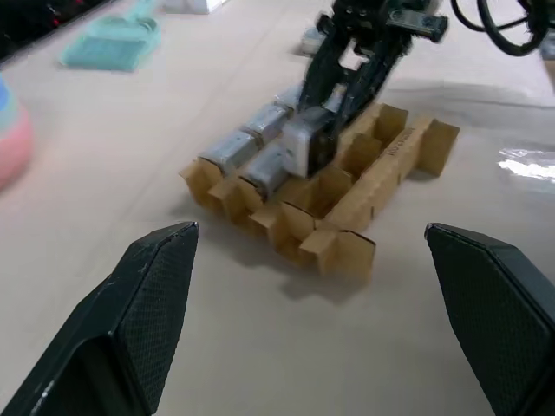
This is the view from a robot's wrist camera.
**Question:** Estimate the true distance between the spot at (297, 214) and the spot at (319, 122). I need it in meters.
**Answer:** Around 0.063 meters.

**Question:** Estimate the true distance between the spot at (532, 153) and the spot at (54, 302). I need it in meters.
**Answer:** Around 0.420 meters.

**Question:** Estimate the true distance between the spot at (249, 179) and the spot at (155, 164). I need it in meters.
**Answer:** Around 0.133 meters.

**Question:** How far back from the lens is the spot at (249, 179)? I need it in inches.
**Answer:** It's about 10.0 inches away.

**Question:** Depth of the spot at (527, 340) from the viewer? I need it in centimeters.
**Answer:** About 6.1 centimeters from the camera.

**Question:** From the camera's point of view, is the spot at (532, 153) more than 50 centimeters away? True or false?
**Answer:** false

